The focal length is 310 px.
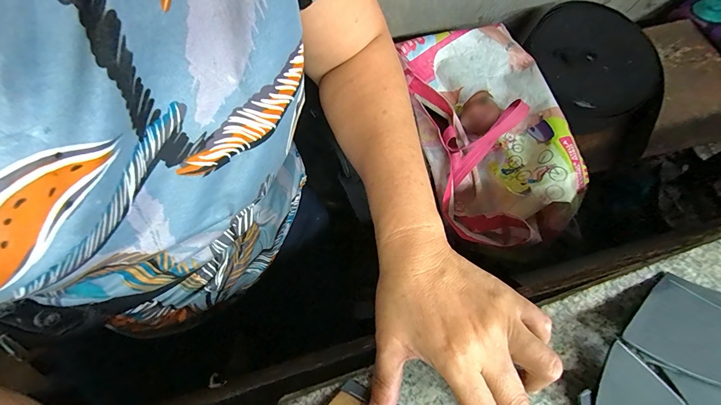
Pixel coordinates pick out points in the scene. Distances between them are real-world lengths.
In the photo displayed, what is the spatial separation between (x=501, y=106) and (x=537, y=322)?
15.34 inches

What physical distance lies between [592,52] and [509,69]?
151 millimetres

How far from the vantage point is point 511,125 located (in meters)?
0.449

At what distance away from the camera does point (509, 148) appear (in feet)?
1.552

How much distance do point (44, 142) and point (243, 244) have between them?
19.7 centimetres

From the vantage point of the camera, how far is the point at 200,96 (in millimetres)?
199

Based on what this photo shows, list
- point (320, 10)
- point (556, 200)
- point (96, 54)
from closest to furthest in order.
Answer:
1. point (96, 54)
2. point (320, 10)
3. point (556, 200)

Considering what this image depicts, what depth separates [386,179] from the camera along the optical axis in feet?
0.795

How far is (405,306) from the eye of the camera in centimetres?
21.2

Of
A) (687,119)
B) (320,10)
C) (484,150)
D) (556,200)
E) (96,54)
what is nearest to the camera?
(96,54)

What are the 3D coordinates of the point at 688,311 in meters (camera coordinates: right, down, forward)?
(0.247, 0.082, 0.237)

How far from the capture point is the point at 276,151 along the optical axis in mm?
259

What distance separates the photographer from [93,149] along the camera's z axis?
0.534 feet

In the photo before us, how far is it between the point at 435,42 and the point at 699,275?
1.419ft

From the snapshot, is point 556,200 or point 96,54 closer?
point 96,54

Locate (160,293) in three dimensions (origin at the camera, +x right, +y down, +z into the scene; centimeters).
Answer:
(-20.5, 9.3, 32.3)

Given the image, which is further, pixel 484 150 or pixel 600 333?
pixel 484 150

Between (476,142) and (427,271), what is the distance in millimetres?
308

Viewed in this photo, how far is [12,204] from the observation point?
163 millimetres

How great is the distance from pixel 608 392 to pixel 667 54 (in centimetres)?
71.9

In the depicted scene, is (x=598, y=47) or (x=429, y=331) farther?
(x=598, y=47)

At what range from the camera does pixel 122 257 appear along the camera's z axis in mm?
247

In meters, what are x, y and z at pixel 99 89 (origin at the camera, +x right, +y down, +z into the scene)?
(-0.124, -0.053, 0.149)
